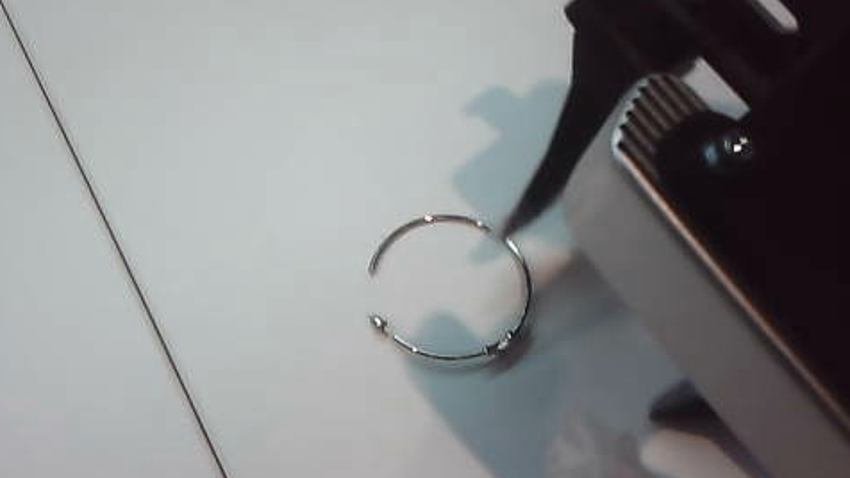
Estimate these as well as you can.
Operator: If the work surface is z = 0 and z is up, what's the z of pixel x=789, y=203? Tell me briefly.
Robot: It's 14.6 centimetres up.
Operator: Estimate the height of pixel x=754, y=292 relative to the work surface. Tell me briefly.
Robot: Its height is 14.6 centimetres.
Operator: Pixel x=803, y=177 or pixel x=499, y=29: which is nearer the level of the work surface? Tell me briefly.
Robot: Pixel x=499, y=29 is lower.
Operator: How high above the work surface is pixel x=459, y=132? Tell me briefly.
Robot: Its height is 0.0 centimetres.
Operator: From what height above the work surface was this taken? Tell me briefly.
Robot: The camera is at 25.1 centimetres.
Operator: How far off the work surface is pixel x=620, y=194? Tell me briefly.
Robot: Its height is 14.7 centimetres.
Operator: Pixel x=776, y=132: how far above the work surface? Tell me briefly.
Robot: It's 14.8 centimetres up.
